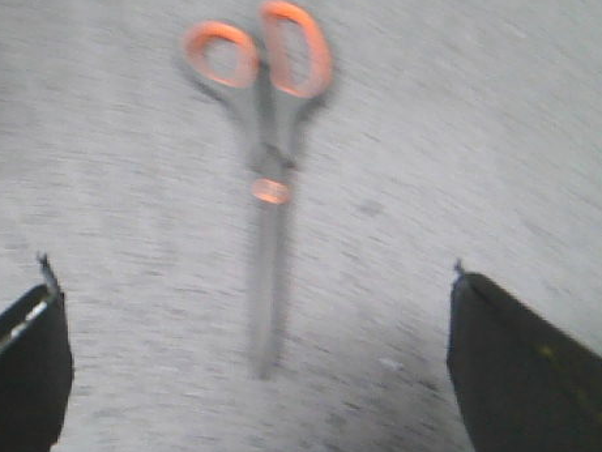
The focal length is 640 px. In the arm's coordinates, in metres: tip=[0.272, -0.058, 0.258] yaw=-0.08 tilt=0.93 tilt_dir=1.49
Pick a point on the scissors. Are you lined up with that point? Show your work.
Scissors: at (269, 103)
Spot straight below the gripper: (268, 448)
Error right in the image ≈ 0.007 m
Error up in the image ≈ 0.152 m
Image right, in the arm's axes = (cos(yaw), sin(yaw)) = (cos(-0.08), sin(-0.08)) = (0.997, -0.080)
Image up, in the arm's axes = (-sin(yaw), cos(yaw)) = (0.080, 0.997)
Move = error right × image right + error up × image up = 0.007 × (0.997, -0.080) + 0.152 × (0.080, 0.997) = (0.019, 0.151) m
Goal = tip + move = (0.272, -0.058) + (0.019, 0.151) = (0.291, 0.093) m
Length of the move = √(0.019² + 0.151²) = 0.152 m
Lined up (within 0.02 m)? 0.152 ≥ 0.02, so no
